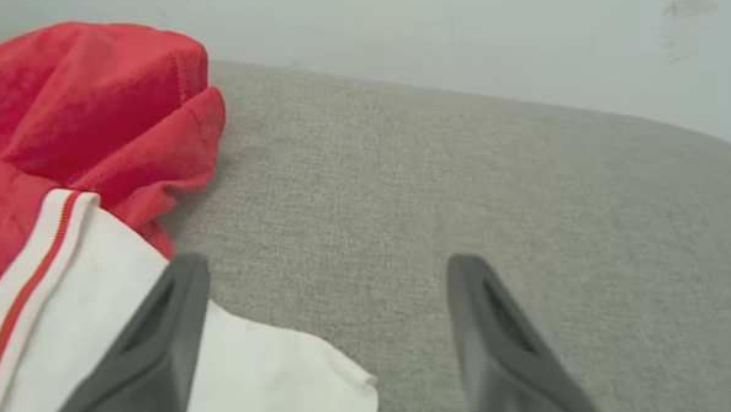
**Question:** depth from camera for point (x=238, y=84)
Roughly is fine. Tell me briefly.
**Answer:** About 37 centimeters from the camera.

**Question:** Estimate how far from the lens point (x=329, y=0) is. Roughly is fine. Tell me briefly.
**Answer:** 56 centimeters.

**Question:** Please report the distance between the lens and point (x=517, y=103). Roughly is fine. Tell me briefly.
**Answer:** I'd say 42 centimeters.

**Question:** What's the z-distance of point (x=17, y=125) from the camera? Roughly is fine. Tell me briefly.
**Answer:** Approximately 25 centimeters.

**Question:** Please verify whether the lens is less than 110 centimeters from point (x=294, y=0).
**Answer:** Yes.

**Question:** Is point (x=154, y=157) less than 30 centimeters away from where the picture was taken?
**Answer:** Yes.

